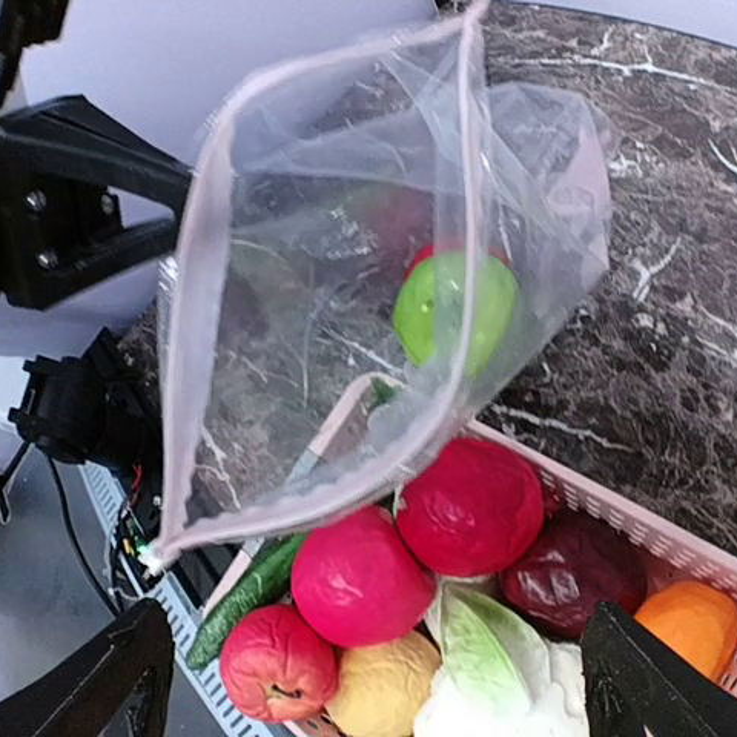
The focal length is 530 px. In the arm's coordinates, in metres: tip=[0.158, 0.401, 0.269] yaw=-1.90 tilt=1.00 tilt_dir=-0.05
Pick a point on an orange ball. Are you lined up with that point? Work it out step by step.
Orange ball: pixel (694, 618)
Going straight down, the gripper lands at: (520, 627)
Gap right in the picture ~ 0.088 m
Gap up in the picture ~ -0.007 m
Picture right, in the arm's axes = (cos(yaw), sin(yaw)) = (cos(-1.90), sin(-1.90)) = (-0.323, -0.946)
Picture up, in the arm's axes = (-sin(yaw), cos(yaw)) = (0.946, -0.323)
Move = gap right * picture right + gap up * picture up = 0.088 * (-0.323, -0.946) + (-0.007) * (0.946, -0.323) = (-0.035, -0.081) m
New position = tip + move = (0.158, 0.401) + (-0.035, -0.081) = (0.123, 0.320) m
Distance to move = sqrt((-0.035)**2 + (-0.081)**2) = 0.088 m
Lined up (within 0.02 m)? 0.088 >= 0.02, so no
